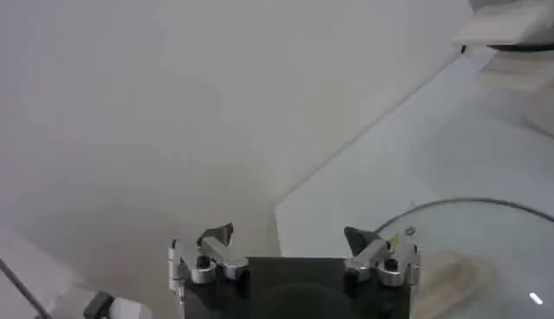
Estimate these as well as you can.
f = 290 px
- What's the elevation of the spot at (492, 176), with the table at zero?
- It's 0.0 in up.
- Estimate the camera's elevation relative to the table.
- It's 13.3 in up.
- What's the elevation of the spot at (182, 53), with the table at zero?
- Its height is 15.8 in.
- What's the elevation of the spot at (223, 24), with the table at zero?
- Its height is 15.0 in.
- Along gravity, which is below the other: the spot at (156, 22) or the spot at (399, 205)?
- The spot at (399, 205) is lower.
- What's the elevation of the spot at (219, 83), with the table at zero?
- Its height is 12.2 in.
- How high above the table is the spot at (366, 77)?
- It's 4.0 in up.
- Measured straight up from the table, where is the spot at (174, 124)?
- Its height is 12.4 in.
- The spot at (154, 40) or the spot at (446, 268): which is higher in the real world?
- The spot at (154, 40) is higher.
